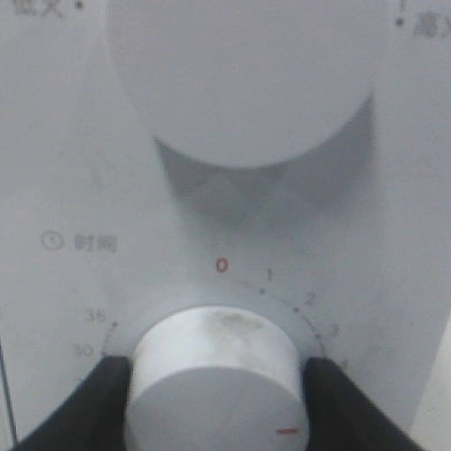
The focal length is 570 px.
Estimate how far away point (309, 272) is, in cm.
11.0
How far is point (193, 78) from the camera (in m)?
0.075
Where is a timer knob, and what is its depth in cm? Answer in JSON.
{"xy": [211, 415], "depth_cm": 10.5}
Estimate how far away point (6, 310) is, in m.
0.117
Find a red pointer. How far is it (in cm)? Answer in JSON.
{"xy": [284, 431], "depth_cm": 10.6}
